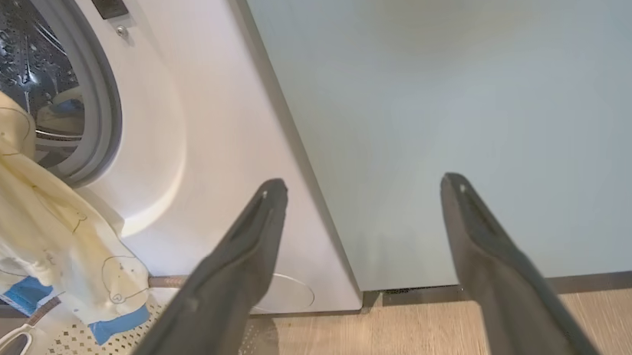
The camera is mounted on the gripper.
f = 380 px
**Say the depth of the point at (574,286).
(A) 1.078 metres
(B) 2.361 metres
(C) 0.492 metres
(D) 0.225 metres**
(C) 0.492 metres

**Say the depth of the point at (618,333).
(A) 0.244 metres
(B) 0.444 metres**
(B) 0.444 metres

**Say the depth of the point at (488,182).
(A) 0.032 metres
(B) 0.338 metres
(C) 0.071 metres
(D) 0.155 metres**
(B) 0.338 metres

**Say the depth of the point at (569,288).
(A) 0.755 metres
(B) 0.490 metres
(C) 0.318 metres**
(B) 0.490 metres

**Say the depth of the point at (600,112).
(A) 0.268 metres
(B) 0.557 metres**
(A) 0.268 metres

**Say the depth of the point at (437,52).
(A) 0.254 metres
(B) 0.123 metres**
(A) 0.254 metres

